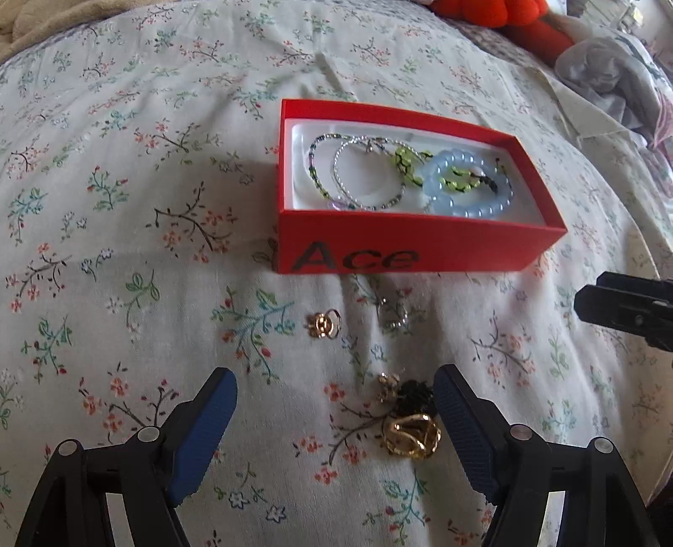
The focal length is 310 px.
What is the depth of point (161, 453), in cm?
6.2
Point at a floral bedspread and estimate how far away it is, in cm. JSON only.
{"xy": [139, 124], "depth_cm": 19.9}
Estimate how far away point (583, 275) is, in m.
0.23
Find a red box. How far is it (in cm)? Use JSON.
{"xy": [316, 240], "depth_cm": 14.7}
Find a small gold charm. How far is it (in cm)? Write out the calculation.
Position in the image: (321, 325)
Opposite edges: (307, 324), (340, 324)
Apparent size = 340 - 307 = 33 px
Actual size ≈ 1.9 cm
Depth = focal length * actual size / apparent size = 310 * 1.9 / 33 = 17.8 cm
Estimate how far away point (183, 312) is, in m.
0.15
